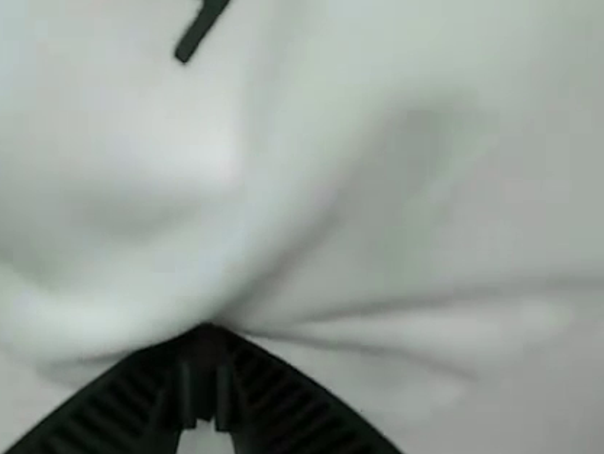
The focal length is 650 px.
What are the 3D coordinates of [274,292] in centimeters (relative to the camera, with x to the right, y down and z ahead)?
(-0.6, 1.4, 14.5)

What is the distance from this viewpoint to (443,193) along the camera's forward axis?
142 mm

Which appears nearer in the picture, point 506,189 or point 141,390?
point 141,390

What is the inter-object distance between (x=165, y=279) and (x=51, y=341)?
0.098ft

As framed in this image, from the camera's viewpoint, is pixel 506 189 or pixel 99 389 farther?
pixel 506 189

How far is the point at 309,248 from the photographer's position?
0.461ft

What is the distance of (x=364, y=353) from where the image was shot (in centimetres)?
15.2

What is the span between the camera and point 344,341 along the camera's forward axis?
0.151 metres

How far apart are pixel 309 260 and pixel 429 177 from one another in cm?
3.1

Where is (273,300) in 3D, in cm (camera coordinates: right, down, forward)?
(-0.6, 1.7, 14.6)

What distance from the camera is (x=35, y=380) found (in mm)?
135

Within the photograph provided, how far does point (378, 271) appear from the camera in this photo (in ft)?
0.476

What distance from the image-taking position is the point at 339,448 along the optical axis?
10.3cm

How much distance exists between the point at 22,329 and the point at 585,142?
0.416 feet

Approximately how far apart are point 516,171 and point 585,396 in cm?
4.8

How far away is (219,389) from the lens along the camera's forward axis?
0.122 meters

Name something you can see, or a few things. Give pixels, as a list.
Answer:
- white shirt [388, 150]
